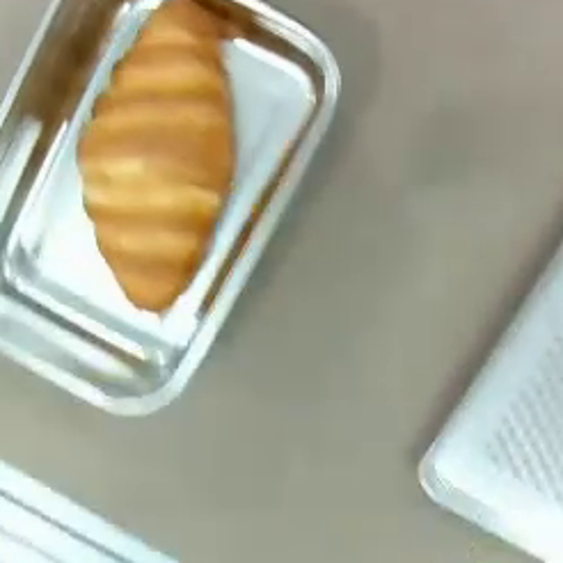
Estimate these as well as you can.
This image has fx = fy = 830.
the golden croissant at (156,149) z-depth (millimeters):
346
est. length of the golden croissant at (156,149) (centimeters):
12.5
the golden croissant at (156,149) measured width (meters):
0.068
